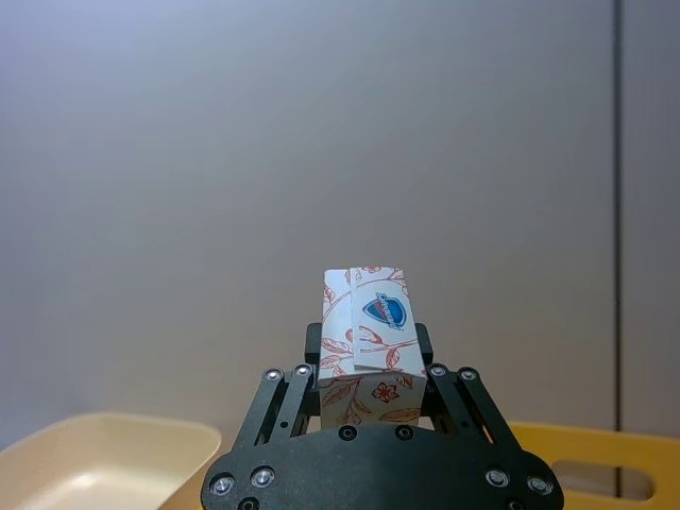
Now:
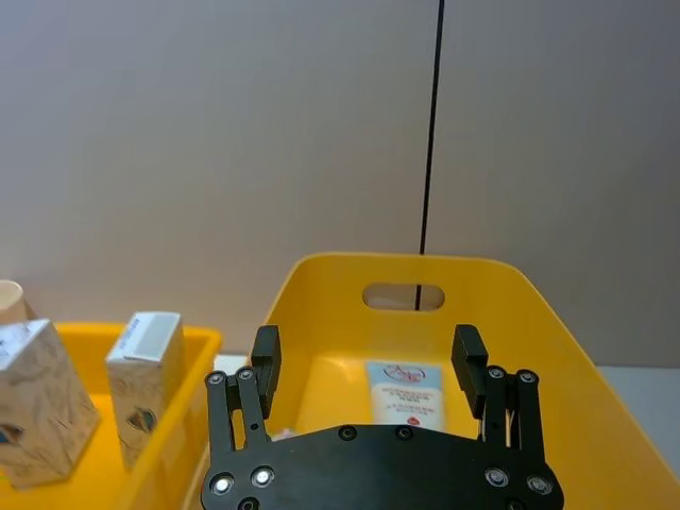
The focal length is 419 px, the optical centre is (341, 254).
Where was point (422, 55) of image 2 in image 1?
[602, 236]
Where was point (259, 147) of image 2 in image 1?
[440, 319]
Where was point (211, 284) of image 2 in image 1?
hidden
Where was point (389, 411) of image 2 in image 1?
out of view
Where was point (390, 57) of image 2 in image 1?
[569, 239]
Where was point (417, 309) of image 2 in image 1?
[617, 496]
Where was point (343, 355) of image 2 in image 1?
out of view
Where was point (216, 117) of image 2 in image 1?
hidden
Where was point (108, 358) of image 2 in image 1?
out of view
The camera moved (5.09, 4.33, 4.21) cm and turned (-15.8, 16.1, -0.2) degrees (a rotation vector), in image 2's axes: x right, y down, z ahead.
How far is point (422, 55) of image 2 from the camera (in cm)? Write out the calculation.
In image 1: (602, 236)
Lens distortion: small
Without the rotation = (602, 236) rotated by (15.8, -16.1, 0.2) degrees = (468, 125)
Parallax in y = 125 − 55 = 70 px
Pixels from centre = 125 − 254 = -129 px
Depth = (focal length × move down − pixels from centre × move ahead) ÷ parallax = (419 × 4.33 − (-129) × 4.21) ÷ 70 = (1814.27 − (-543.09)) ÷ 70 = 2357.36 ÷ 70 = 33.7 cm
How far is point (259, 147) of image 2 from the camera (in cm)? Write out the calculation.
In image 1: (440, 319)
Lens distortion: small
Without the rotation = (440, 319) rotated by (15.8, -16.1, 0.2) degrees = (320, 202)
Parallax in x = 320 − 259 = 61 px
Pixels from centre = 320 − 341 = -21 px
Depth = (focal length × move right − pixels from centre × move ahead) ÷ parallax = (419 × 5.09 − (-21) × 4.21) ÷ 61 = (2132.71 − (-88.41)) ÷ 61 = 2221.12 ÷ 61 = 36.4 cm
